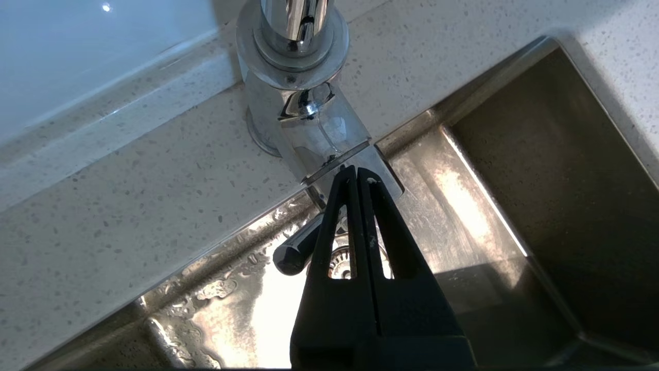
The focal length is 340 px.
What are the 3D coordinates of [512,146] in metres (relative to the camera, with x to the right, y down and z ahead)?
(0.213, -0.053, 0.391)

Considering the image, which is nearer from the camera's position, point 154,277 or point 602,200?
point 154,277

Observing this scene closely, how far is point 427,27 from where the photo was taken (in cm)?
24.2

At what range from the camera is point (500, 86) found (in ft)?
1.166

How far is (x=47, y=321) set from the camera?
0.645ft

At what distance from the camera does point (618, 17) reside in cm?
27.2

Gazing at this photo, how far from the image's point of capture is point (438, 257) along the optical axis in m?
0.470

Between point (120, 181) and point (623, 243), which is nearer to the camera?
point (120, 181)

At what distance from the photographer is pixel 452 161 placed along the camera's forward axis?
474 mm

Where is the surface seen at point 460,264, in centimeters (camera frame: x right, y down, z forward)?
(18.2, 10.4, 47.0)

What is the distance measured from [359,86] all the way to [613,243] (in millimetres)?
330

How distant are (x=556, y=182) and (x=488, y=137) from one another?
9.2cm

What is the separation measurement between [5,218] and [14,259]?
1.02 inches

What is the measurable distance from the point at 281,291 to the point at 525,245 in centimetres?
34.6

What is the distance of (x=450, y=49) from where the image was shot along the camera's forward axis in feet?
0.798

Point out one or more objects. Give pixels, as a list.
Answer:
- lever (294, 251)

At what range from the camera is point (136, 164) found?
21.6 cm

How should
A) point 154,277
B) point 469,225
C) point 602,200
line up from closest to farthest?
point 154,277 → point 602,200 → point 469,225
